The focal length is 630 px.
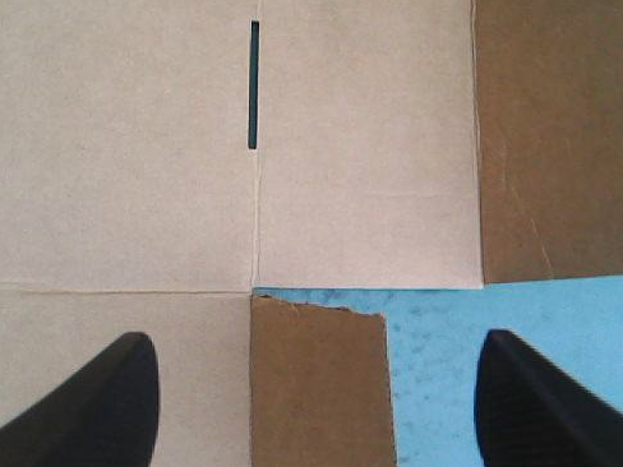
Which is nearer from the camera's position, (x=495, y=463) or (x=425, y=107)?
(x=495, y=463)

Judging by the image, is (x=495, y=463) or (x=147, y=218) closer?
(x=495, y=463)

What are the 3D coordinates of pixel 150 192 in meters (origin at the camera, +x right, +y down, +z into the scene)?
(-0.067, -0.017, 0.259)

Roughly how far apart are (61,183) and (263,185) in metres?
0.08

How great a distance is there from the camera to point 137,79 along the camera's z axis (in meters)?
0.26

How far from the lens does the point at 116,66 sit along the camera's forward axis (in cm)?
26.1

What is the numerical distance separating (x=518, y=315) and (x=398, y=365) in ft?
0.21

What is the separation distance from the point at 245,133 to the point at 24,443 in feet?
0.67

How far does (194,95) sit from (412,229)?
0.371 feet

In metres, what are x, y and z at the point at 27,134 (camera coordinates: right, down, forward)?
(-0.112, -0.039, 0.249)

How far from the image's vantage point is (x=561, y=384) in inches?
3.86

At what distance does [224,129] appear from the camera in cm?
27.0

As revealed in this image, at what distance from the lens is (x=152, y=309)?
0.25m

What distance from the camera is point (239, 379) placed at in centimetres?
26.0

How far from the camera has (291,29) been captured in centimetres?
28.1

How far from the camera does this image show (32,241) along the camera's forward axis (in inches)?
9.67

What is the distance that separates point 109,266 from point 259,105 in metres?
0.09

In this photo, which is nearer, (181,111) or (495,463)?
(495,463)

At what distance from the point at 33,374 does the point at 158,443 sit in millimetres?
54

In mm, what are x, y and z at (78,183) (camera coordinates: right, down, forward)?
(-93, -20, 253)

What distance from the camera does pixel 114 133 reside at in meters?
0.26
